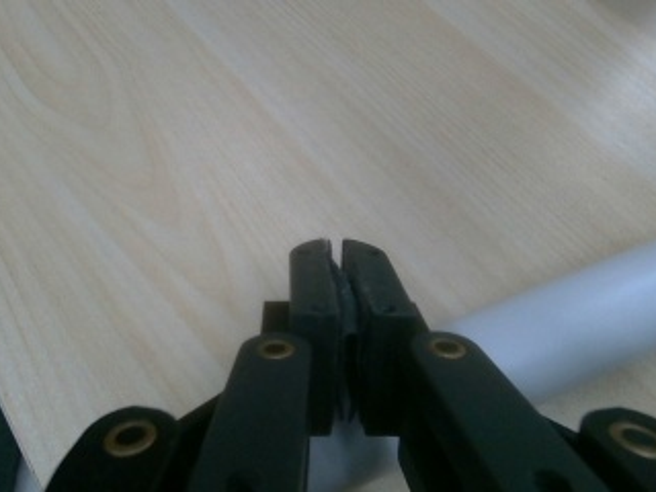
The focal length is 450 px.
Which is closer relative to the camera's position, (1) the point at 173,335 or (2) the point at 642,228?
(1) the point at 173,335

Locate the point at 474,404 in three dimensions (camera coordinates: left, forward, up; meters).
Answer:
(-0.019, 0.059, -0.020)

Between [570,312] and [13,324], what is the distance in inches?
5.65

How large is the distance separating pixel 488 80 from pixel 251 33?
8.9 centimetres

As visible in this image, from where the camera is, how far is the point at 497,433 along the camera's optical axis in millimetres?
54

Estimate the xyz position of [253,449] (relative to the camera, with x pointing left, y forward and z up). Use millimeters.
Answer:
(9, 50, -23)

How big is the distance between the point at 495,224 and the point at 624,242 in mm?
39

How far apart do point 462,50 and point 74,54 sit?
14.3 centimetres

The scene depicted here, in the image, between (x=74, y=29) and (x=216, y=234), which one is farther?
(x=74, y=29)

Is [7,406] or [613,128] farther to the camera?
[613,128]

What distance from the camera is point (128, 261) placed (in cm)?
12.6

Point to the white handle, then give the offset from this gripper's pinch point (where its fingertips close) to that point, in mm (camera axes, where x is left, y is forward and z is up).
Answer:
[597,298], offset (-69, 7, -7)

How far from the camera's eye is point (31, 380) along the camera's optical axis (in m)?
0.110

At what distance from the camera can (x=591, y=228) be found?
14.2 centimetres

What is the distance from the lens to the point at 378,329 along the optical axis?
75 millimetres

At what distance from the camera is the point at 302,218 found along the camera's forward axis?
5.36 inches

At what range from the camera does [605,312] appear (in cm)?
11.8

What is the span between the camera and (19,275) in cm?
12.1
